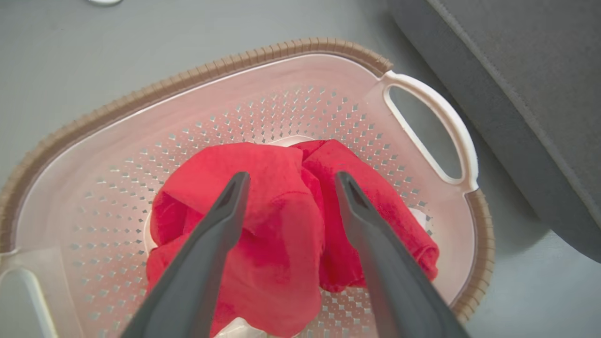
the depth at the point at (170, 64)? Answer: approx. 33.7 centimeters
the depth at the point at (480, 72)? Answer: approx. 27.6 centimeters
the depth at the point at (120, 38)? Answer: approx. 33.6 centimeters
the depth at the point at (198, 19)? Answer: approx. 36.8 centimeters
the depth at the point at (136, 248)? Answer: approx. 22.8 centimeters
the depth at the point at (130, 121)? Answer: approx. 16.4 centimeters
